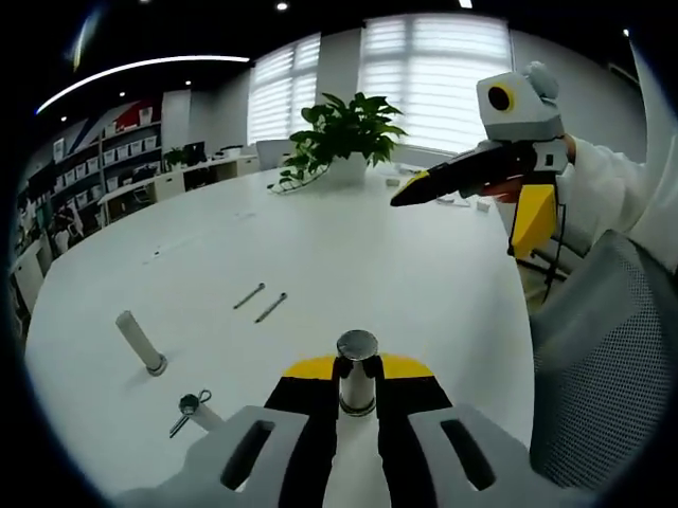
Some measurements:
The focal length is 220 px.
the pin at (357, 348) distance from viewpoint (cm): 10.4
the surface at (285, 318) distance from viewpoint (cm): 22.1
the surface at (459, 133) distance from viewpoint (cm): 185.7
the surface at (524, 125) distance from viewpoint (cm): 13.0
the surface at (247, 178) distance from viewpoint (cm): 95.8
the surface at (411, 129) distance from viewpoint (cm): 208.2
